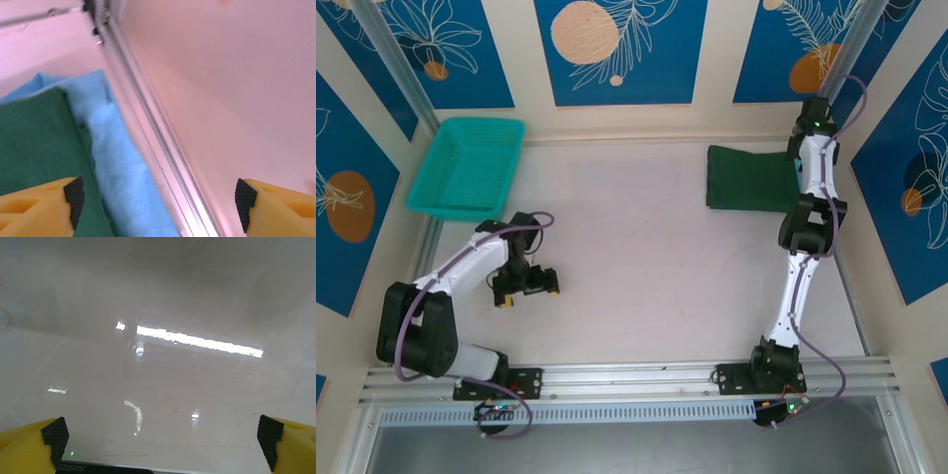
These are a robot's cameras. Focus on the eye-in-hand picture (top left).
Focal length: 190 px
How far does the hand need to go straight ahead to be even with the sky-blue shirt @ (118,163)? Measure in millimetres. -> The sky-blue shirt @ (118,163) is 69 millimetres ahead.
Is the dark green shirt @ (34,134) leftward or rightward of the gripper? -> I'd say left.
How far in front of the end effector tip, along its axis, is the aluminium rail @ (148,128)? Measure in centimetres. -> I'd say 11.1 centimetres.
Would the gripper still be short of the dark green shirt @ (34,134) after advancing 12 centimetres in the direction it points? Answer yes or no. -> No.
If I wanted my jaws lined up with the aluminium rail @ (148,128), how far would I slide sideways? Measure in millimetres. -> 12 millimetres left, roughly.
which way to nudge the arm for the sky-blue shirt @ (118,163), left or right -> Confirmed: left.
